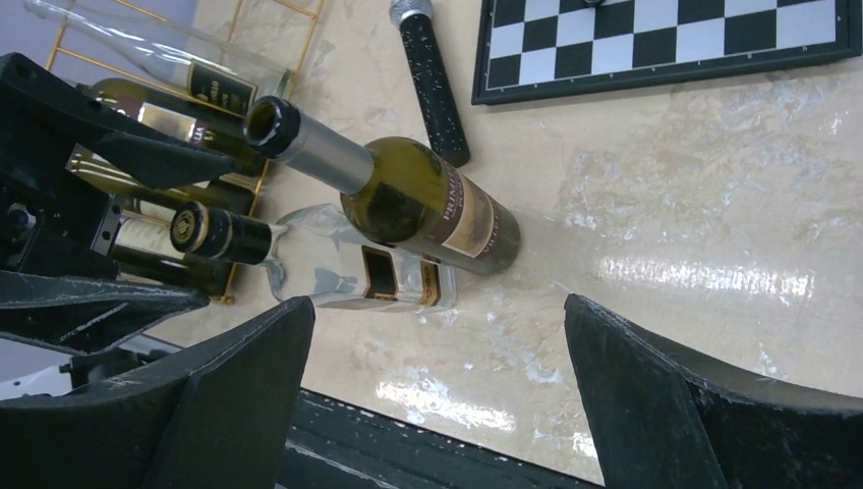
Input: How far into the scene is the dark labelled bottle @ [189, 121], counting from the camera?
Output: 54.6 cm
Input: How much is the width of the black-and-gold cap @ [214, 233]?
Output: 2.7 cm
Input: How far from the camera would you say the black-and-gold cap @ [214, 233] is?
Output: 23.6 cm
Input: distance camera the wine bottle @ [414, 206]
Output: 27.7 cm
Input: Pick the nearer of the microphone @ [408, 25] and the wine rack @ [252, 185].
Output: the microphone
